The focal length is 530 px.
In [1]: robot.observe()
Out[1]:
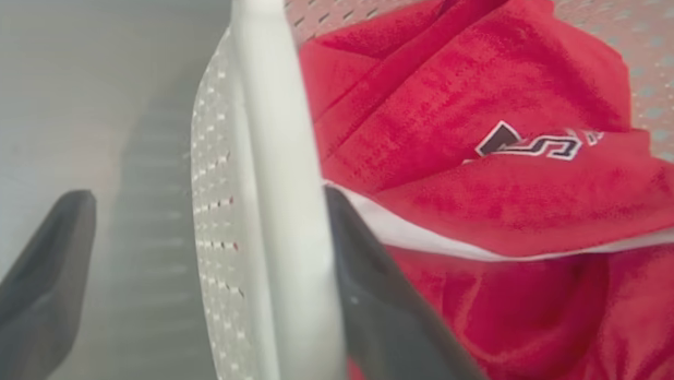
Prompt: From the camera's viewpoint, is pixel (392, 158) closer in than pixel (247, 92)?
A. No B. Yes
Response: A. No

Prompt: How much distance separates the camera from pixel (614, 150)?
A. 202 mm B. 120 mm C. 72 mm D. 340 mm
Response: A. 202 mm

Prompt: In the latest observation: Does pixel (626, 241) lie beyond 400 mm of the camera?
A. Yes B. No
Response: B. No

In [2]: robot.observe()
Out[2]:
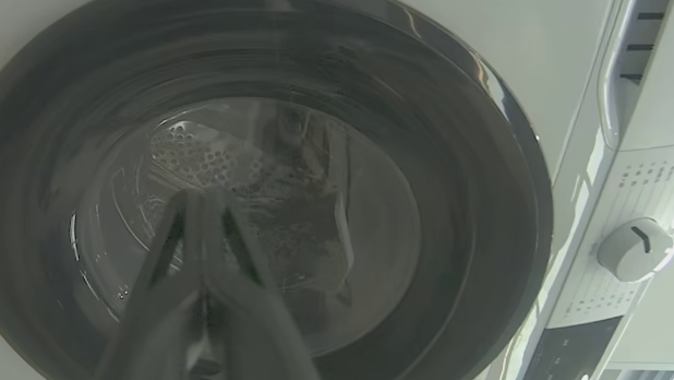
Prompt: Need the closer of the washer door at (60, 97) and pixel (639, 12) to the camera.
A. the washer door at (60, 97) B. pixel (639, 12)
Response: A. the washer door at (60, 97)

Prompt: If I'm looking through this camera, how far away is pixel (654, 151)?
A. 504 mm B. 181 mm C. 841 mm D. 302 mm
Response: A. 504 mm

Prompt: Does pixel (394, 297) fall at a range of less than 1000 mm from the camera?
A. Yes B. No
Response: A. Yes

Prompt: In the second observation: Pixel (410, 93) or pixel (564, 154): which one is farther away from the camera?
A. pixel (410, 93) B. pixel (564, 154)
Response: B. pixel (564, 154)

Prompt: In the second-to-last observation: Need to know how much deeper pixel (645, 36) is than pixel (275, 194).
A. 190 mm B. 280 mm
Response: A. 190 mm

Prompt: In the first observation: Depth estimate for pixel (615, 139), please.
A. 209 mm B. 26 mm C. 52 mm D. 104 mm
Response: A. 209 mm

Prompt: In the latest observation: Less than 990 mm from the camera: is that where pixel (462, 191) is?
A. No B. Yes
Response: B. Yes

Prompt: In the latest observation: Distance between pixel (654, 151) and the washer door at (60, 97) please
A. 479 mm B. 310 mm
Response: A. 479 mm

